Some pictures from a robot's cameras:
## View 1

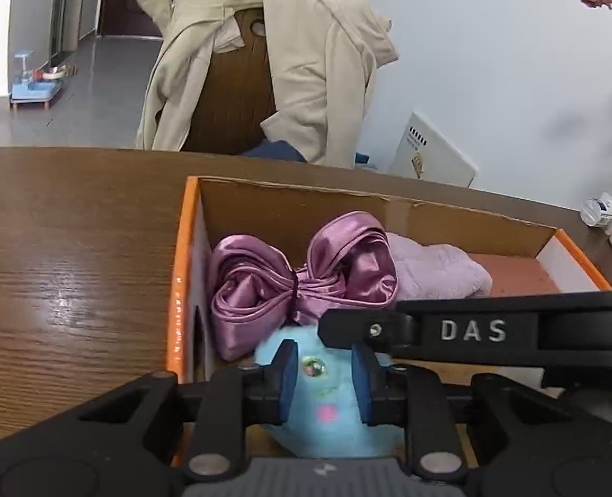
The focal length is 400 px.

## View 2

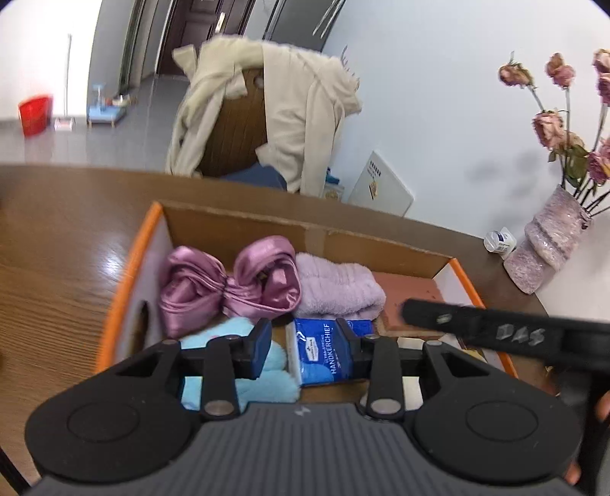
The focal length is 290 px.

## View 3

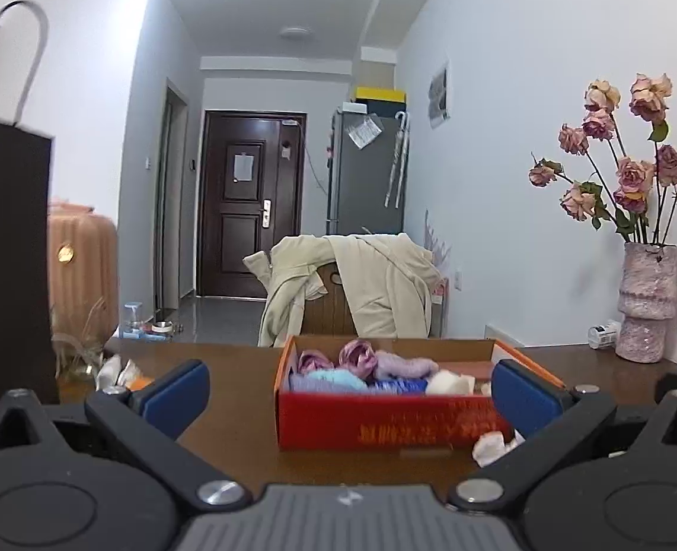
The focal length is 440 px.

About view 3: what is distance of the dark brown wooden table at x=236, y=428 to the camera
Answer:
19.0 inches
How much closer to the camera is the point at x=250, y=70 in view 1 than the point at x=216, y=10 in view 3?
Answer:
91.0 inches
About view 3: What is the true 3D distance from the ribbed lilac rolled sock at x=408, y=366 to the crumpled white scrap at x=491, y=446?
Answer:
8.4 inches
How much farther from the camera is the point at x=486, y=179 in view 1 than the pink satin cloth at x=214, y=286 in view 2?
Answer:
30.4 inches
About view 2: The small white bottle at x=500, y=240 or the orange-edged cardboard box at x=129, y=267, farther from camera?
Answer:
The small white bottle
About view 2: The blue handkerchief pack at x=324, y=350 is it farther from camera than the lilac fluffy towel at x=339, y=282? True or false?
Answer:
False
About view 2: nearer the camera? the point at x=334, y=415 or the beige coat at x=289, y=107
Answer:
The point at x=334, y=415
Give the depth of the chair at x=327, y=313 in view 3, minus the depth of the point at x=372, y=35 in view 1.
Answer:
20.8 inches
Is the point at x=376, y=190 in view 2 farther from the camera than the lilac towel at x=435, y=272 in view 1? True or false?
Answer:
True
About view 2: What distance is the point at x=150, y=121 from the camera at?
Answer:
80.7 inches
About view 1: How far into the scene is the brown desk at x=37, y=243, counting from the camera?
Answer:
9.4 inches
